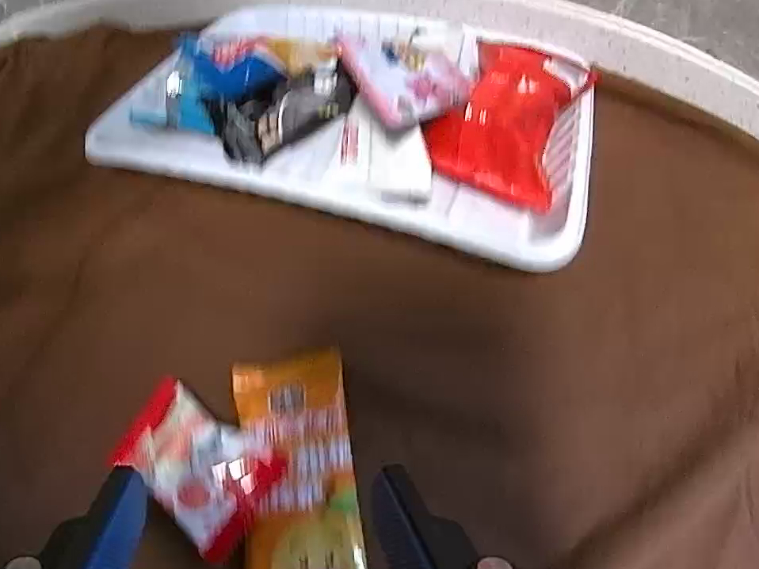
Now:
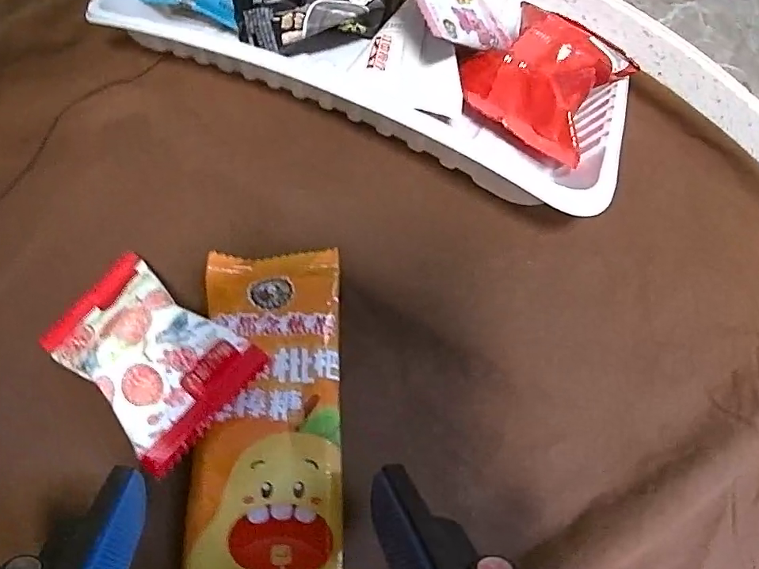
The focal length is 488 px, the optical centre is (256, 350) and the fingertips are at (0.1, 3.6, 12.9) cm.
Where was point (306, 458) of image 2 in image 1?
[332, 530]
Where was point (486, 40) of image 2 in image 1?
[446, 99]
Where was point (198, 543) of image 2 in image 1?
out of view
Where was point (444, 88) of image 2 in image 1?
[413, 168]
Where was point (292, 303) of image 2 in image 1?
[305, 402]
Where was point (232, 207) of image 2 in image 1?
[247, 318]
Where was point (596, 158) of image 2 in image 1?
[565, 194]
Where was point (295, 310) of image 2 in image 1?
[309, 408]
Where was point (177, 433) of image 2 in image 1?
[227, 527]
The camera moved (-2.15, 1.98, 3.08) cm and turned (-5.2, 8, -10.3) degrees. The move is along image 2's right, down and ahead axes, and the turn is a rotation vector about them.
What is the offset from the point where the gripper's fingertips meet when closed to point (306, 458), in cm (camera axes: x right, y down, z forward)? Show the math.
Same point in image 1: (332, 530)
Lens distortion: small
Corrected for the turn = (332, 530) rotated by (5.2, -8, 10.3) degrees = (234, 484)
Disparity in x = 234 - 306 = -72 px
Pixels from centre = 234 - 256 = -22 px
Depth = (focal length × move right - pixels from centre × move ahead) / disparity = (488 × (-2.15) - (-22) × 3.08) / (-72) = (-1049.2 - (-67.76)) / (-72) = -981.44 / (-72) = 13.6 cm
Right of the camera = (x - centre x) × depth / focal length = (306 - 256) × 13.6 / 488 = 1.4 cm
Down from the camera = (y - centre y) × depth / focal length = (458 - 350) × 13.6 / 488 = 3.0 cm
From the fingertips = (right, down, depth) - fingertips = (1.4, 3.0, 13.6) - (0.1, 3.6, 12.9) = (1.3, -0.6, 0.7) cm
Would closing now pinch that exact spot? maybe
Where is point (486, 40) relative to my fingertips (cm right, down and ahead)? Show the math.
Same point in image 1: (446, 99)
Lens distortion: too large to triangulate
Depth by eye ≈ 17.6 cm
Right of the camera ≈ 10.8 cm
Down from the camera ≈ -14.5 cm
From the fingertips = (right, down, depth) - fingertips = (10.8, -14.5, 17.6) - (0.1, 3.6, 12.9) = (10.7, -18.1, 4.7) cm
Would closing now pinch that exact spot? no
